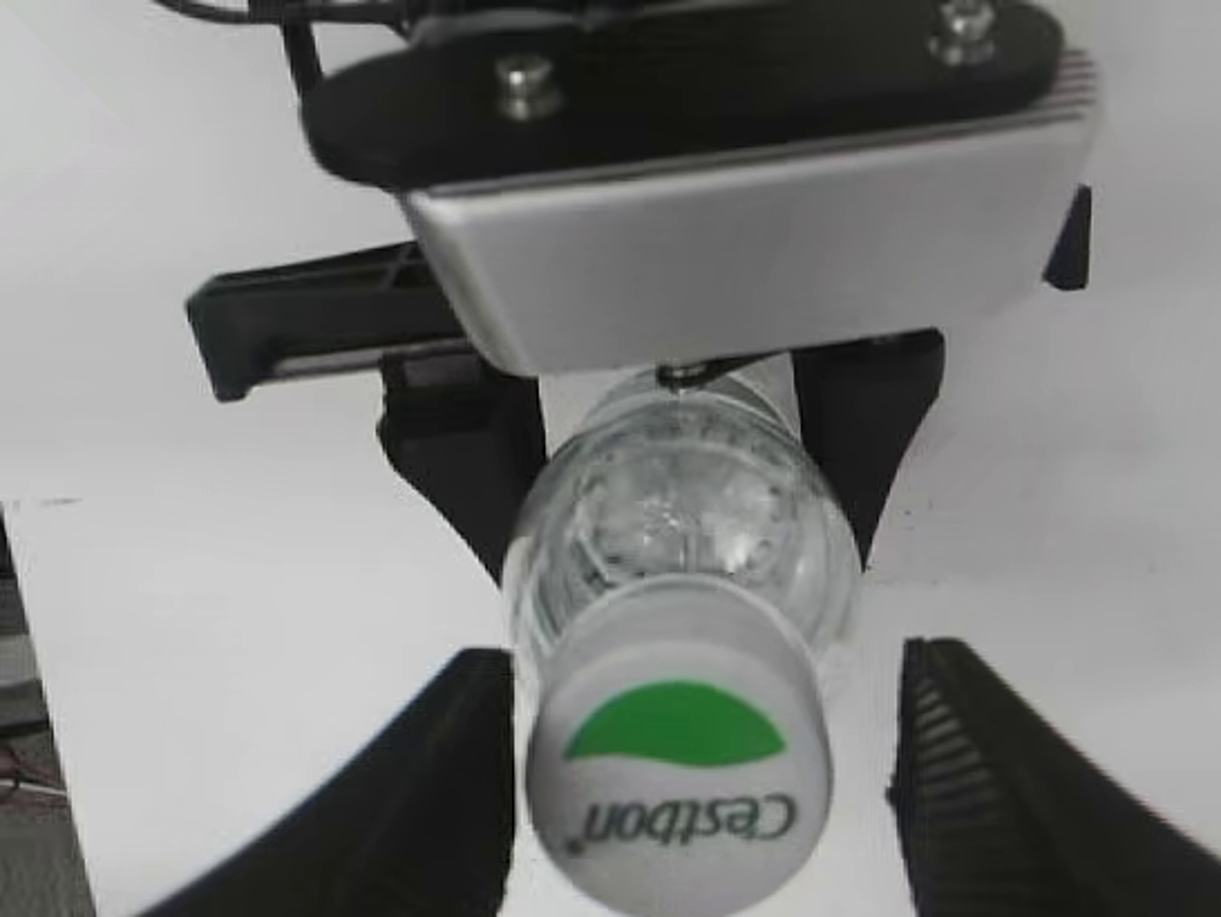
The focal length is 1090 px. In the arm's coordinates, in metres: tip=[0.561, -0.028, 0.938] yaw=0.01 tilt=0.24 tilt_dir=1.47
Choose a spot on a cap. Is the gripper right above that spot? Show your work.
Cap: at (674, 772)
Spot straight below the gripper: (710, 726)
Gap right in the picture ≈ -0.004 m
Gap up in the picture ≈ 0.000 m
Picture right, in the arm's axes = (cos(yaw), sin(yaw)) = (cos(0.01), sin(0.01)) = (1.000, 0.010)
Picture up, in the arm's axes = (-sin(yaw), cos(yaw)) = (-0.010, 1.000)
Move = gap right × picture right + gap up × picture up = -0.004 × (1.000, 0.010) + 0.000 × (-0.010, 1.000) = (-0.004, 0.000) m
New position = tip + move = (0.561, -0.028) + (-0.004, 0.000) = (0.557, -0.028) m
Length of the move = √((-0.004)² + 0.000²) = 0.004 m
Lined up (within 0.02 m)? 0.004 < 0.02, so yes
